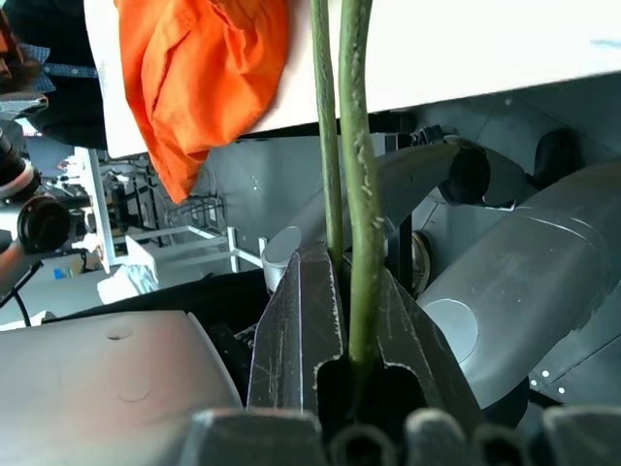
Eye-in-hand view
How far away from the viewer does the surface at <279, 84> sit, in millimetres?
213mm
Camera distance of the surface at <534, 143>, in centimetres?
76.4cm
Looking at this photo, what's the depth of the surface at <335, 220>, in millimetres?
82mm
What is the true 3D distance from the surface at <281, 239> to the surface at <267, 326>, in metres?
0.408m
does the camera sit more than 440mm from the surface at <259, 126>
no
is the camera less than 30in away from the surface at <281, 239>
yes
